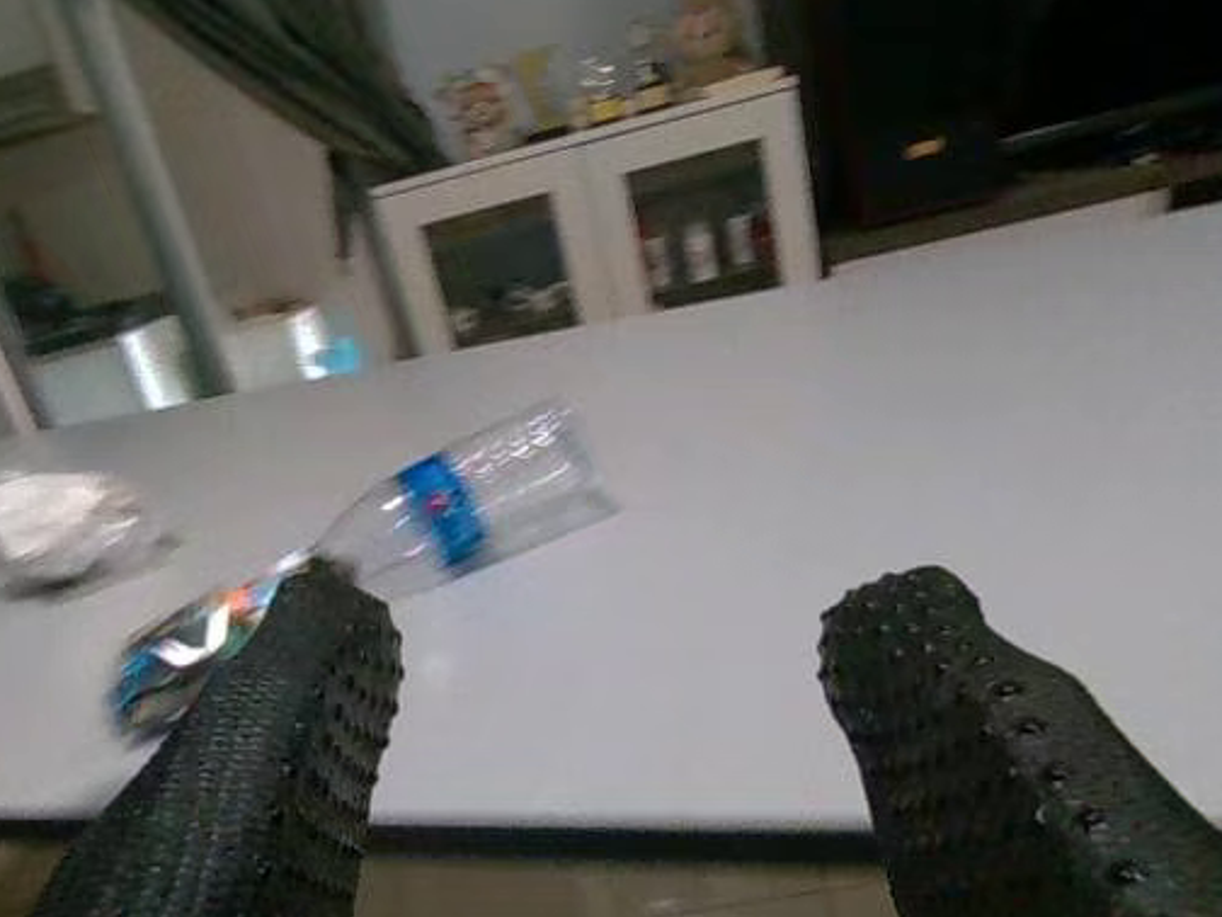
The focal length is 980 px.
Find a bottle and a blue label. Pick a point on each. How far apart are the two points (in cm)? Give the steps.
Bottle: pixel (512, 486), depth ≈ 43.2 cm
Blue label: pixel (437, 493), depth ≈ 41.4 cm
Difference across the image ≈ 3.1 cm
Depth difference = 43.2 - 41.4 = 1.8 cm
Total distance = sqrt(difference across the image^2 + depth difference^2) = sqrt(3.1^2 + 1.8^2) = 3.6 cm
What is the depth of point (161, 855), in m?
0.060
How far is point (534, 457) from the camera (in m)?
0.441
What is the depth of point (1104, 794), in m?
0.065
